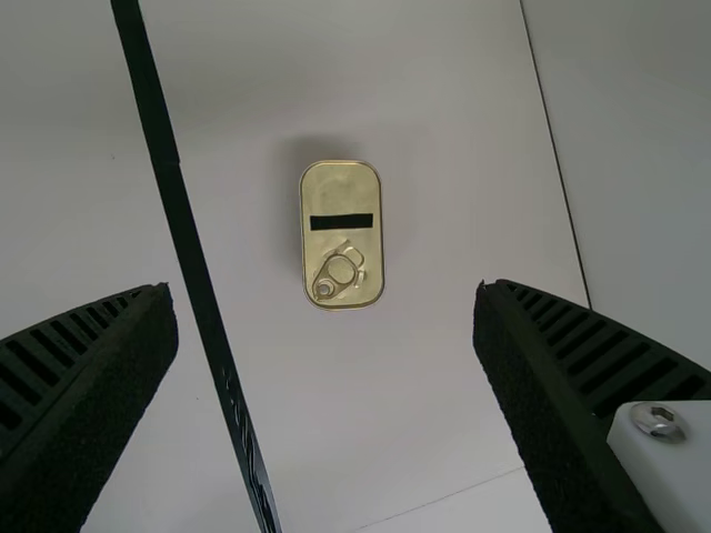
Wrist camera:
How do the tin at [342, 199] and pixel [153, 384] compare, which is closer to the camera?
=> Pixel [153, 384].
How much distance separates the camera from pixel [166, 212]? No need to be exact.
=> 32 centimetres.
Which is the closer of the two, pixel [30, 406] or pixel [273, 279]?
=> Pixel [30, 406].
